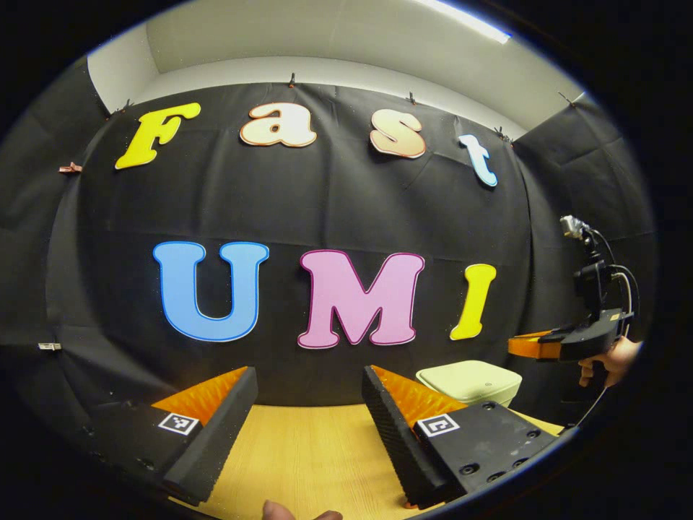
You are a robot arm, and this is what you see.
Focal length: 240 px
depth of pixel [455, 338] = 723 millimetres
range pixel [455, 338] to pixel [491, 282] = 273 millimetres
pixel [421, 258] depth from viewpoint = 671 millimetres
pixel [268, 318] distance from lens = 572 millimetres
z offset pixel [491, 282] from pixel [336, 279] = 145 millimetres
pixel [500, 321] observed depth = 781 millimetres
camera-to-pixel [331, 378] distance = 626 millimetres
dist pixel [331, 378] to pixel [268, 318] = 297 millimetres
